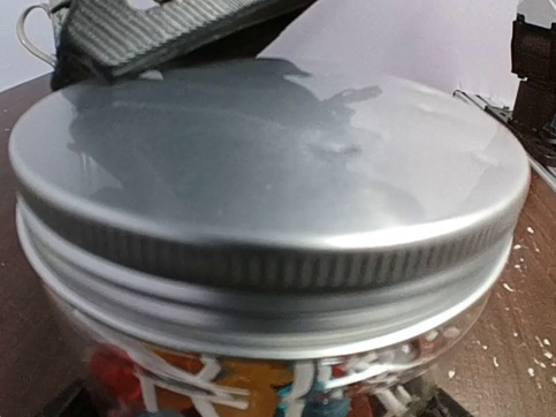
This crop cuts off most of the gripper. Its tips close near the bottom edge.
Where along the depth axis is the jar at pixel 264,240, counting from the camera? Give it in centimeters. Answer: 4.0 centimetres.
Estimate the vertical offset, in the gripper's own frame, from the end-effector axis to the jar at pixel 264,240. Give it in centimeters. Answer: 6.7 centimetres up.
